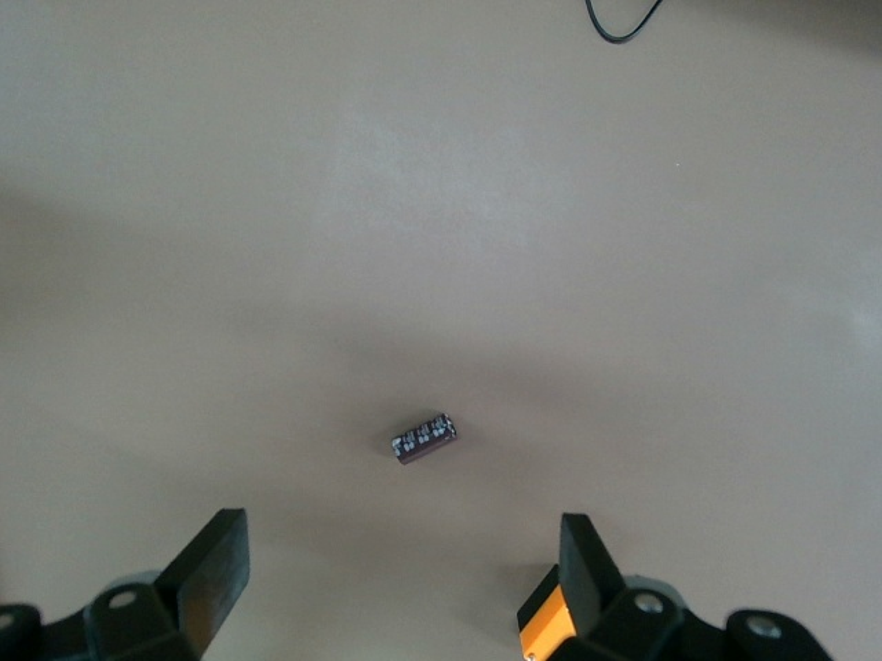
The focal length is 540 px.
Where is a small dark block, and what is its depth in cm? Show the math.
Location: (423, 439)
Opposite edges: (396, 453), (452, 424)
Span in the image = √((452 − 396)² + (453 − 424)²) = 63 px
Real span ≈ 6.4 cm
Depth = focal length × real span ÷ span in the image = 540 × 6.4 ÷ 63 = 54.9 cm
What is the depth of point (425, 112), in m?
0.51
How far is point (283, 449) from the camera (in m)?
0.56
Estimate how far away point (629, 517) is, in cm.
56.7
